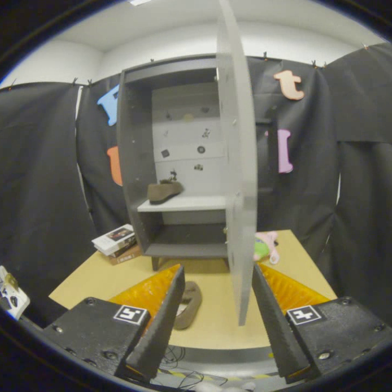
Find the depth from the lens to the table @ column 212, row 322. 15 in
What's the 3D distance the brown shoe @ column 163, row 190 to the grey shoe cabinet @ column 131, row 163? 7 in
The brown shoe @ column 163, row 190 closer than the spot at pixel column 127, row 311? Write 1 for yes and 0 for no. 0
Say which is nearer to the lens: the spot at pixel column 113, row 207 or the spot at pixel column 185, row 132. the spot at pixel column 185, row 132
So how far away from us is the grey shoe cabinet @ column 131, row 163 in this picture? 25 in
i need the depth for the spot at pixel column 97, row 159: 44 in
